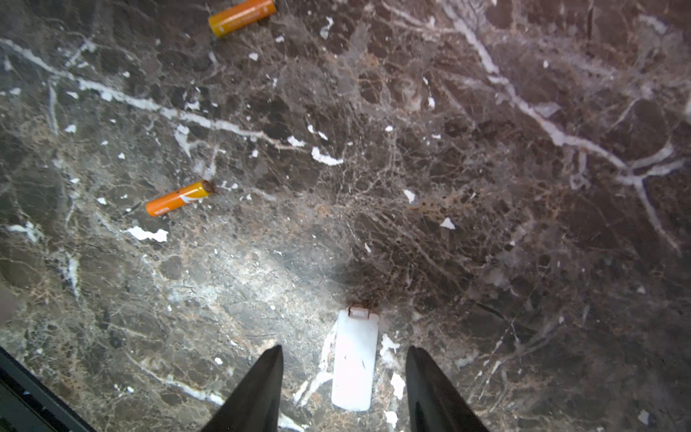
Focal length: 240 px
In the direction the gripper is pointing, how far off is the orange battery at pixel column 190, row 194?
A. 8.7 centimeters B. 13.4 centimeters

A

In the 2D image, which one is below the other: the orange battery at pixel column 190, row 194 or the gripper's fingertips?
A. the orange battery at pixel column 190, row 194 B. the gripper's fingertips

B

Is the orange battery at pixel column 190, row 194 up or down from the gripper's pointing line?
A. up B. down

A

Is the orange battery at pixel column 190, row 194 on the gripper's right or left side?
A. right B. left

B

